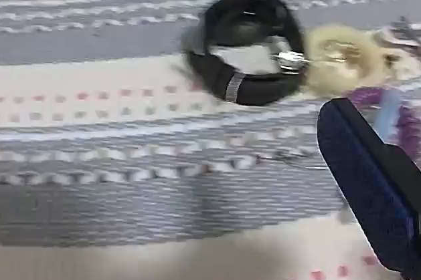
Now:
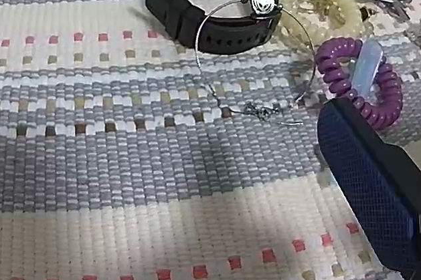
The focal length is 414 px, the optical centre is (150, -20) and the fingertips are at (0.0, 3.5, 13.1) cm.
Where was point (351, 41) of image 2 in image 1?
[375, 89]
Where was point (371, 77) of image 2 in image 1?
[392, 121]
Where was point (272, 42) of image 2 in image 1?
[302, 92]
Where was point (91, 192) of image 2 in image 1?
[138, 231]
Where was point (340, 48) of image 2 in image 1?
[365, 96]
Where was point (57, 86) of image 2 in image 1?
[107, 138]
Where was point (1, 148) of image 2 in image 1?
[58, 193]
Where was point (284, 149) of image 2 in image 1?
[309, 190]
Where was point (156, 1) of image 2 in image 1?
[195, 58]
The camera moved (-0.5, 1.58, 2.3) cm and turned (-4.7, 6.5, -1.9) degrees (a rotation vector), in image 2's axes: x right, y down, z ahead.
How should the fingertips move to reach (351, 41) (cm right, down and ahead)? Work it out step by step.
Match in image 1: (375, 89)
Lens distortion: too large to triangulate
Depth ≈ 18.8 cm
Right of the camera ≈ 10.0 cm
Down from the camera ≈ 3.0 cm
Offset = (right, down, depth) − fingertips = (10.0, 3.0, 18.8) − (0.0, 3.5, 13.1) = (10.0, -0.5, 5.7) cm
Would closing now pinch that exact spot? no
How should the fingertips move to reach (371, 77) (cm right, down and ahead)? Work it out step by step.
Match in image 1: (392, 121)
Lens distortion: too large to triangulate
Depth ≈ 17.6 cm
Right of the camera ≈ 10.7 cm
Down from the camera ≈ 4.7 cm
Offset = (right, down, depth) − fingertips = (10.7, 4.7, 17.6) − (0.0, 3.5, 13.1) = (10.7, 1.2, 4.5) cm
Would closing now pinch that exact spot? no
